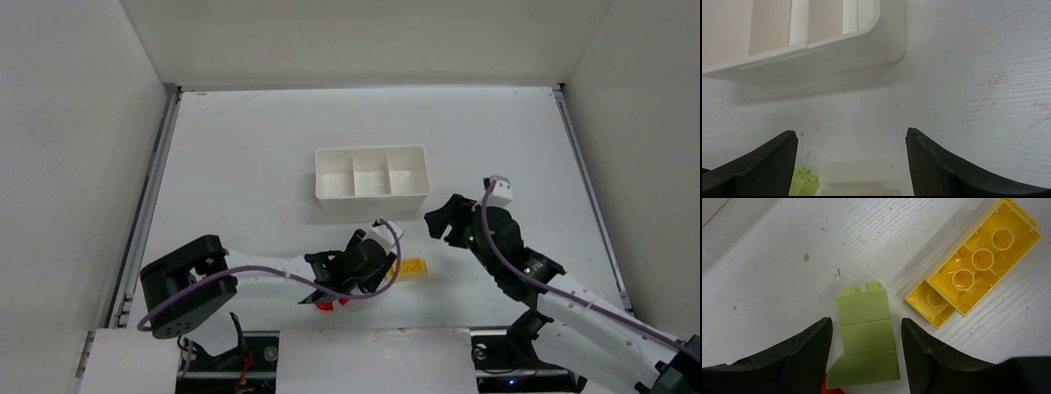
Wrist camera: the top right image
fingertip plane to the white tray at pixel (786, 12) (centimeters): 23.6
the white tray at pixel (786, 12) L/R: left
